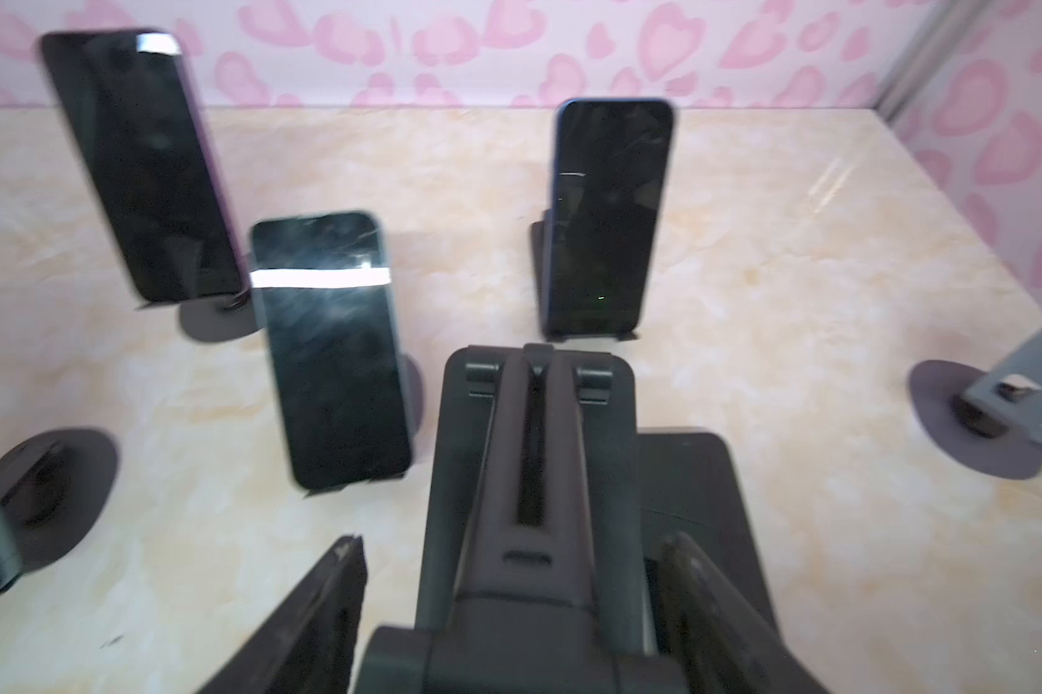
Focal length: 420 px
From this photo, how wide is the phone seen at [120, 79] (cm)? 7.0 centimeters
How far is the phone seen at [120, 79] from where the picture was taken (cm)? 23.4 centimeters
